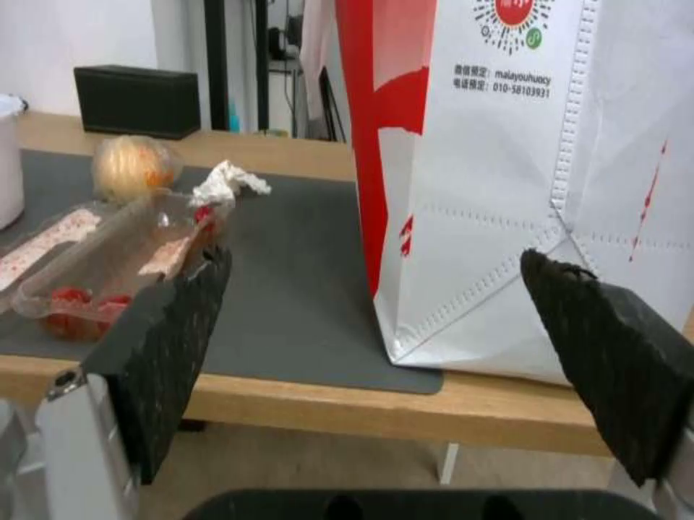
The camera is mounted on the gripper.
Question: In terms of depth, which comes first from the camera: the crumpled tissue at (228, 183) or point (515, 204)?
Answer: point (515, 204)

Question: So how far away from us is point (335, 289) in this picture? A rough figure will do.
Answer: 35 centimeters

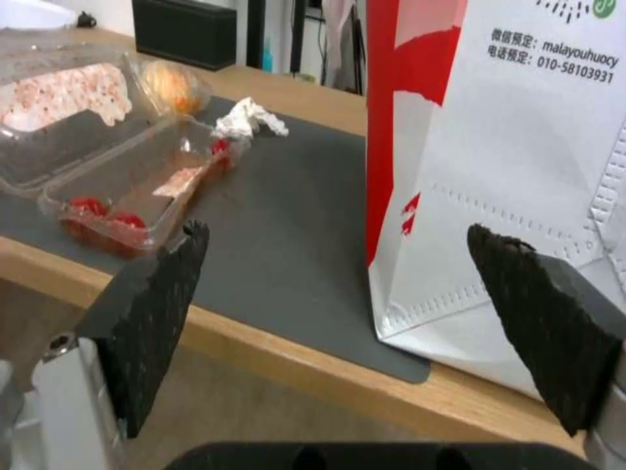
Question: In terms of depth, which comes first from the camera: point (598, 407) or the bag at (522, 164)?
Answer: point (598, 407)

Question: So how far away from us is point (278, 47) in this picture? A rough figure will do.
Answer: 128 centimeters

